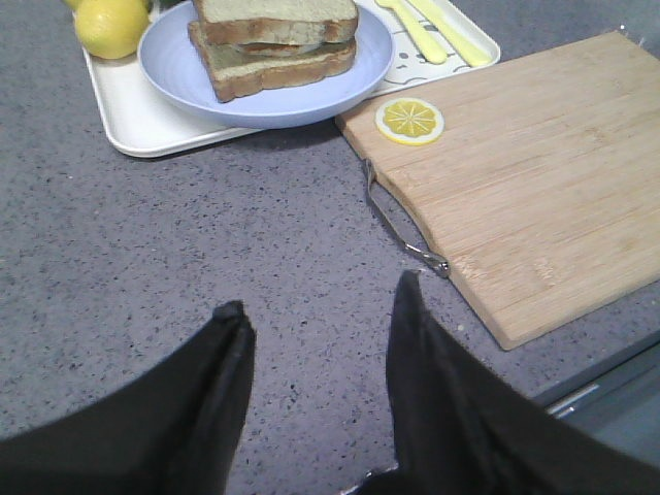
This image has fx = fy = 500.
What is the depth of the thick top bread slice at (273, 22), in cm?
42.0
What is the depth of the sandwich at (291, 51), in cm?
44.6
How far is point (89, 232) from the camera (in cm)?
36.0
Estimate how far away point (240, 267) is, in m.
0.346
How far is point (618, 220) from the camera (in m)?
0.365
